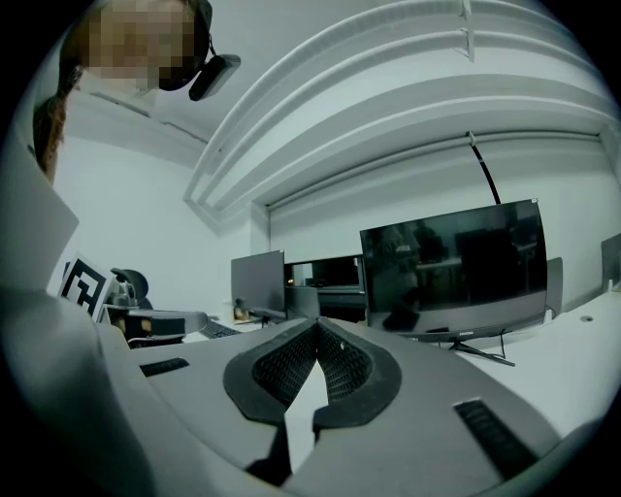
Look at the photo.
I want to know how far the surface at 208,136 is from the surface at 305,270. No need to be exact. 101 inches
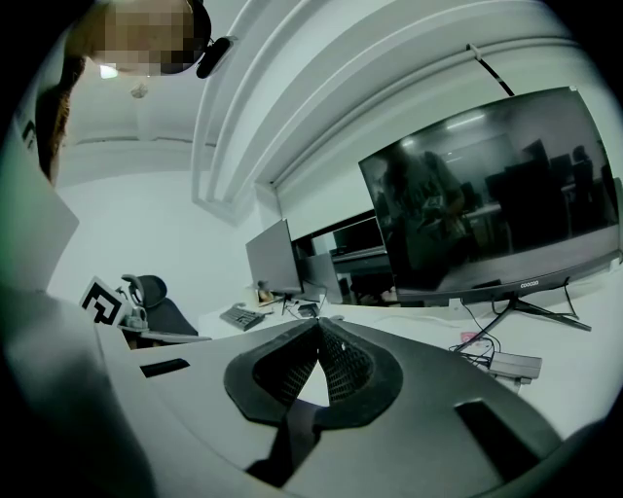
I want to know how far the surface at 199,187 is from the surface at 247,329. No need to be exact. 60 inches
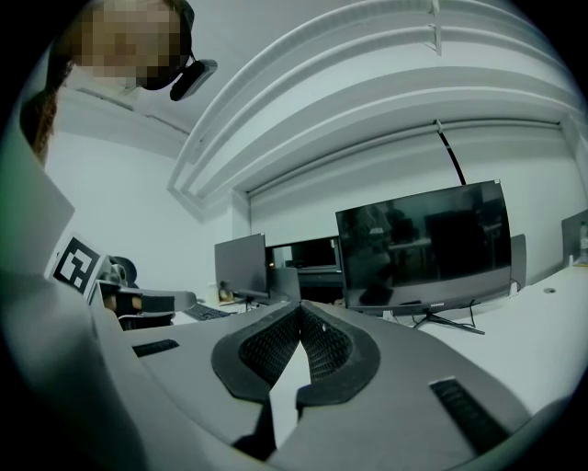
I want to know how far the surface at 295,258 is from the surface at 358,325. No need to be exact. 44 inches
